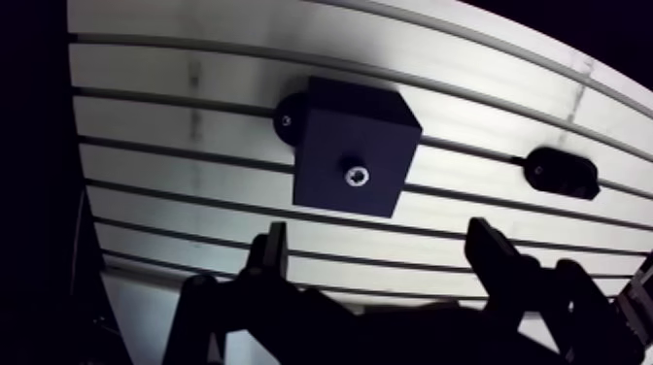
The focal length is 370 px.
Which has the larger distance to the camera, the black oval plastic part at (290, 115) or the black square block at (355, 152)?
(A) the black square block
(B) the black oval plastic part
(B)

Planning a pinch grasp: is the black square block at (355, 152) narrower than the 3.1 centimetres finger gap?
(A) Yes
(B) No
(B)

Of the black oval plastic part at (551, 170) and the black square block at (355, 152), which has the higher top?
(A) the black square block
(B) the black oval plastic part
(A)

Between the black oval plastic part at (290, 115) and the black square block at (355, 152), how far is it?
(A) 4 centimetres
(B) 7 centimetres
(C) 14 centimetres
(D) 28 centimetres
(B)

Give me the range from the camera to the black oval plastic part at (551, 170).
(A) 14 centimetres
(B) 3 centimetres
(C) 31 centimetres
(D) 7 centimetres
(C)

